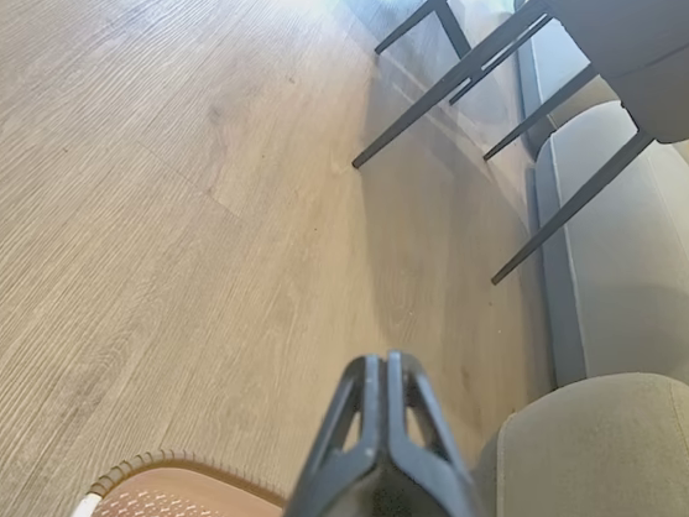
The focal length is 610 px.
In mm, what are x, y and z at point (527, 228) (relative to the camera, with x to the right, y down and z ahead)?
(479, -80, 1561)

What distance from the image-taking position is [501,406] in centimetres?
101.6

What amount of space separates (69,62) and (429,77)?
3.504ft

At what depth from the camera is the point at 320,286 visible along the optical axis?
0.875m

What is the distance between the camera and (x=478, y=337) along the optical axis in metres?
1.093

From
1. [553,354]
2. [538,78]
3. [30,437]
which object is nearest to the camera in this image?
[30,437]

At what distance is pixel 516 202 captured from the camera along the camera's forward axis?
5.290ft

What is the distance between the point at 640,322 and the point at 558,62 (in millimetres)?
1287

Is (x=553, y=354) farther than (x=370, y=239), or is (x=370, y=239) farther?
(x=553, y=354)

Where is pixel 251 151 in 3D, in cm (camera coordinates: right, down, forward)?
(-13.9, -16.2, 95.1)

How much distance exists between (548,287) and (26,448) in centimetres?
112.6

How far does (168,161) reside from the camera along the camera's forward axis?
2.681 ft

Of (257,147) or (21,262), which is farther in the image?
(257,147)

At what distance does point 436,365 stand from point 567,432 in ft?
1.004

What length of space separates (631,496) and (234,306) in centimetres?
48.9

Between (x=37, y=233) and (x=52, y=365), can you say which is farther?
(x=37, y=233)

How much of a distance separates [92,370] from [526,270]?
3.489 ft

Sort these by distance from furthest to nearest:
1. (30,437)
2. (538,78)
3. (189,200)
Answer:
(538,78)
(189,200)
(30,437)

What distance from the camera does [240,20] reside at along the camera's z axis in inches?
45.18

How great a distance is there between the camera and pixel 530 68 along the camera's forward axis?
2.220 metres

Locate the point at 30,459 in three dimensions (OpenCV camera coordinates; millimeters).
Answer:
(-254, 163, 502)

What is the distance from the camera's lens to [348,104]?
49.35 inches

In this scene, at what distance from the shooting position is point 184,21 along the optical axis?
3.364 ft
